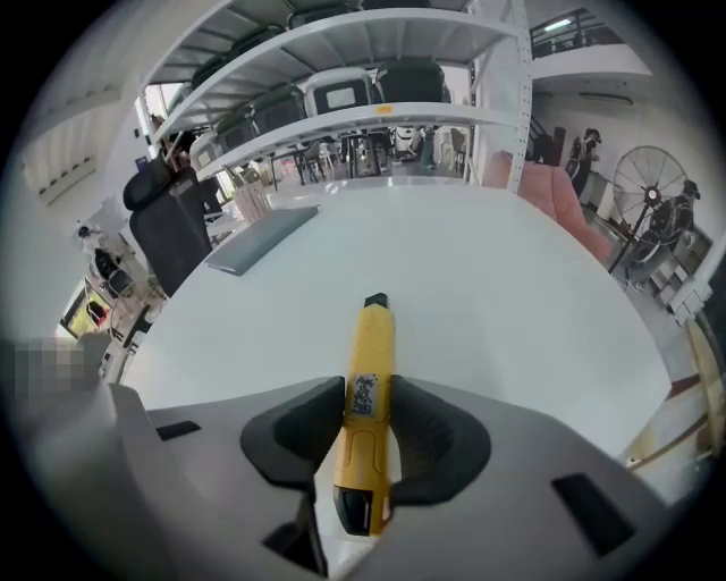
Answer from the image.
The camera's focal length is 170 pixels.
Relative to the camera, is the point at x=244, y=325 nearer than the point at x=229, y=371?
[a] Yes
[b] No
[b]
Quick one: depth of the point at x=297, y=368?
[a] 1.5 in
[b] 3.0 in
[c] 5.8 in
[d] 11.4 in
[c]
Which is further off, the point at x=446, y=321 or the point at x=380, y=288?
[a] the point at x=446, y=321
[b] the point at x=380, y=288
[b]
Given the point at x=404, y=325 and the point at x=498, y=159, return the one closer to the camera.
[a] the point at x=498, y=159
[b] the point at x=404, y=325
[b]
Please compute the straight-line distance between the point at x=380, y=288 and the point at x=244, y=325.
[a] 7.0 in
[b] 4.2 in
[a]
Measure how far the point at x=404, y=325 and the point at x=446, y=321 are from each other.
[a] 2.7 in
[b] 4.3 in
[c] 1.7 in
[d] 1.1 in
[c]
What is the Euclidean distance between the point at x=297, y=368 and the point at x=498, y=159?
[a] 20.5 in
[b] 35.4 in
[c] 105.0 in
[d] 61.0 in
[d]
